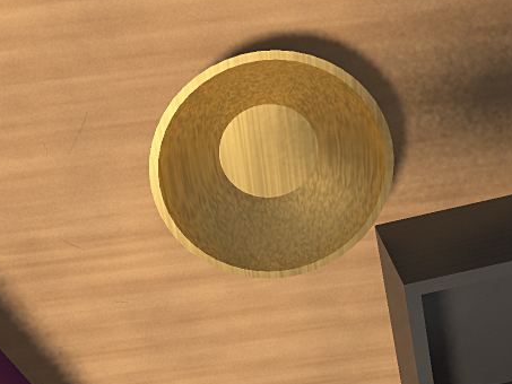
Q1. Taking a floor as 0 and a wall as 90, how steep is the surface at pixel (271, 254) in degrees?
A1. 49°.

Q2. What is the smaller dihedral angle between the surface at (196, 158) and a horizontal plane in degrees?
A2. 41°.

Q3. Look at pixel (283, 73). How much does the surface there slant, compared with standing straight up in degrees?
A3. 45°.

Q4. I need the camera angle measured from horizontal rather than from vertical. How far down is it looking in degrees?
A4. 66°.

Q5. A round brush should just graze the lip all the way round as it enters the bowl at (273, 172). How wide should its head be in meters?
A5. 0.08 metres.

